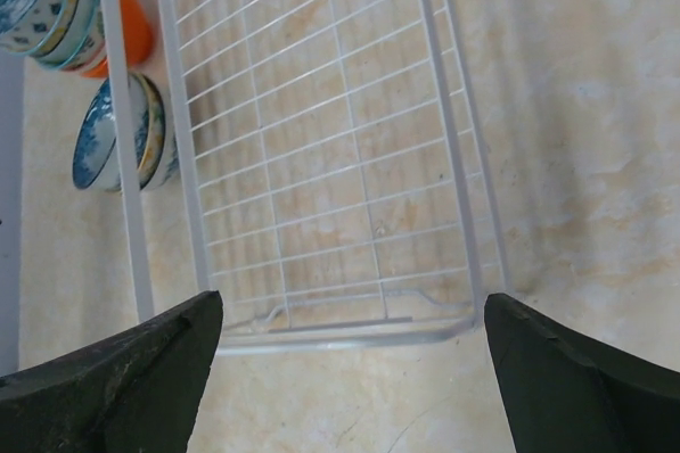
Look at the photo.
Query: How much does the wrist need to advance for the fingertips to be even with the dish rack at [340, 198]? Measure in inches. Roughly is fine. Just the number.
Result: 7
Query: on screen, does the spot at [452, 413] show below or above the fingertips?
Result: below
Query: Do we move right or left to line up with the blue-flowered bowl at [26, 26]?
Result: left
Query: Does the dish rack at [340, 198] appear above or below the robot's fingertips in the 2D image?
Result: above
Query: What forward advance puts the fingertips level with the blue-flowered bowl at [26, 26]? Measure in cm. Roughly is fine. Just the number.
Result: 31
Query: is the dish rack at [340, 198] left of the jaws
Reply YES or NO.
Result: YES
